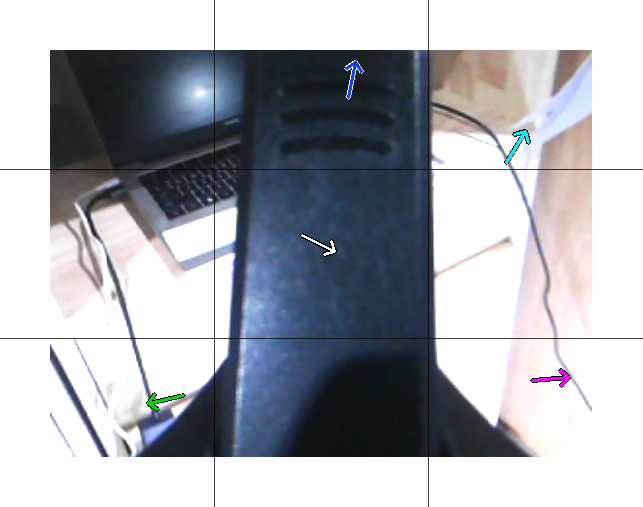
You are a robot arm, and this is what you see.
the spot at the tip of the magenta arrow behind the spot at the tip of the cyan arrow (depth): 0.257 m
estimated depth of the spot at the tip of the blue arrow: 0.093 m
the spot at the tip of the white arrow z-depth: 0.086 m
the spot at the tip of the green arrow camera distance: 0.621 m
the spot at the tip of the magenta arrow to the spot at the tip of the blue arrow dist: 1.059 m
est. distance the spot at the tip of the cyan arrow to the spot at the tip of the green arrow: 0.572 m
